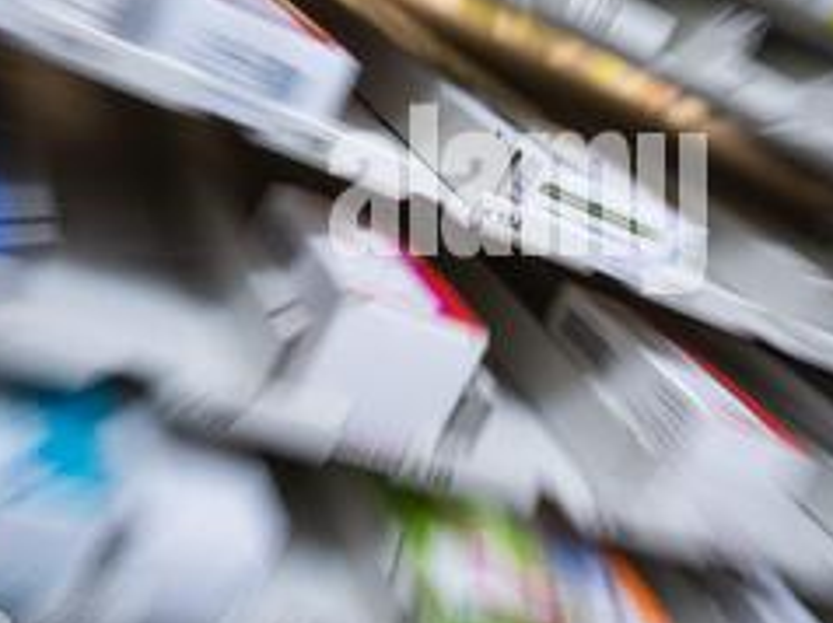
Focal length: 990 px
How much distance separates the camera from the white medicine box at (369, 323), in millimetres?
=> ~339 millimetres
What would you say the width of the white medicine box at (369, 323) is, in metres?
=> ~0.066 metres
